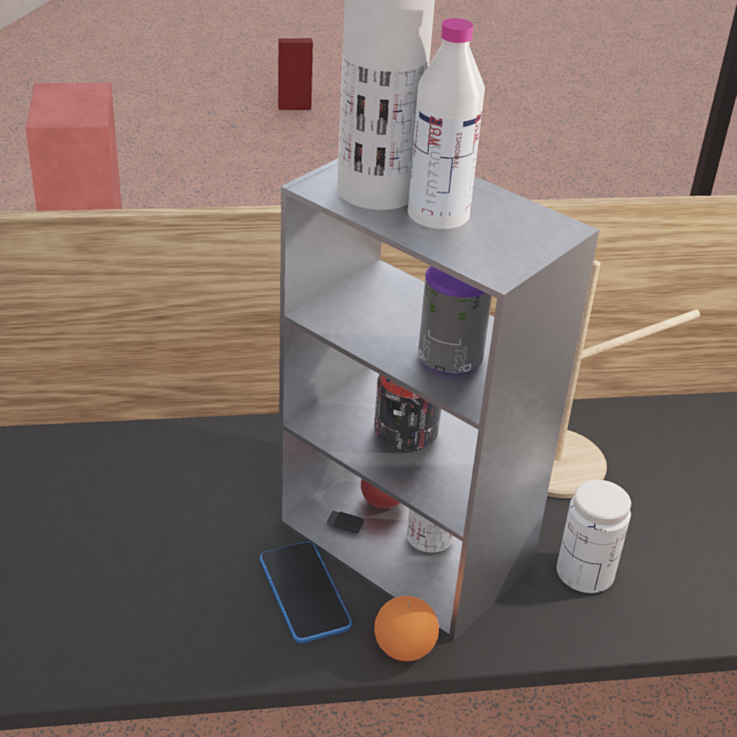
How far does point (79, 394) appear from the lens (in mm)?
1915

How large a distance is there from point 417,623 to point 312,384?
32.5 cm

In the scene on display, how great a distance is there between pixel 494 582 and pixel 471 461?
6.14 inches

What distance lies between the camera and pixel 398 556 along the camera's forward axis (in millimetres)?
1548

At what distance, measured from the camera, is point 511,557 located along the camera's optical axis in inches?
58.26

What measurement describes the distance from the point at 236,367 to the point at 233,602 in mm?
535

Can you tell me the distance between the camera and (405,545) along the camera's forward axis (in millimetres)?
1563

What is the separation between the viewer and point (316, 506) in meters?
1.61

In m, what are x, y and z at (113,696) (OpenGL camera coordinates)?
(-0.292, -0.375, -1.360)

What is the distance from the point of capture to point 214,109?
4.40m

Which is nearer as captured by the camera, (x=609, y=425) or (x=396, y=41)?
(x=396, y=41)

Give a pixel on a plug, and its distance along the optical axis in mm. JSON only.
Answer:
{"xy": [346, 521], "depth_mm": 1580}

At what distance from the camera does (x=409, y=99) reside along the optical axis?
1.19 metres

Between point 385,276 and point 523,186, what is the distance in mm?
2685

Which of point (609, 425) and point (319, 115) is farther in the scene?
point (319, 115)

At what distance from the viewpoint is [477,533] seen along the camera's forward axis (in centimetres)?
135.5

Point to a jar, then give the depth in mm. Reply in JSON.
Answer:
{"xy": [594, 536], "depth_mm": 1457}

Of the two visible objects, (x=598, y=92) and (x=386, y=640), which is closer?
(x=386, y=640)

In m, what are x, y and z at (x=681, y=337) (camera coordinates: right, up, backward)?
(0.530, 0.053, -2.015)
